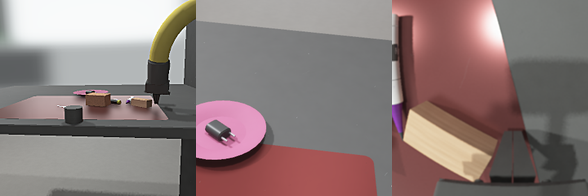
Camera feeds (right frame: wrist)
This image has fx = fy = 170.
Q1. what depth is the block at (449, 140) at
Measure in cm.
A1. 12.3 cm, roughly.

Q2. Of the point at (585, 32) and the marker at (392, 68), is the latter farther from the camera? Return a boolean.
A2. True

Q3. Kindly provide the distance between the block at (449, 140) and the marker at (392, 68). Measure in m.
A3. I get 0.079 m.

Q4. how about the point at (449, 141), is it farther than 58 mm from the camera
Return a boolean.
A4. True

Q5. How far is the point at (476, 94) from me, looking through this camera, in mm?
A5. 137 mm from the camera.

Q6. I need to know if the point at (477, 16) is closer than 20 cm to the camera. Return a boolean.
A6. True

